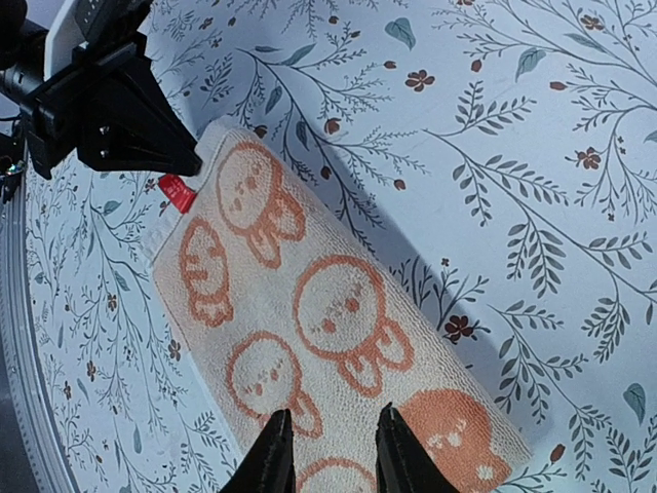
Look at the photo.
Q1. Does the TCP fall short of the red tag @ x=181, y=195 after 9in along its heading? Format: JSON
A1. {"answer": false}

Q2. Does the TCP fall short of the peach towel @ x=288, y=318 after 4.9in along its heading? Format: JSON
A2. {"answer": false}

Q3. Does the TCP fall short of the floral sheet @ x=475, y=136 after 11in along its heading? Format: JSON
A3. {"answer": false}

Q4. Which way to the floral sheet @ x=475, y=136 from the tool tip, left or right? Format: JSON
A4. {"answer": "right"}

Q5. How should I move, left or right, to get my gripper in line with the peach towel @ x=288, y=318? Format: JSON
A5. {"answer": "left"}

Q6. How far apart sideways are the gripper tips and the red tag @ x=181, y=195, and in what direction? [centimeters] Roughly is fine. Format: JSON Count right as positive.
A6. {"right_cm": -10}

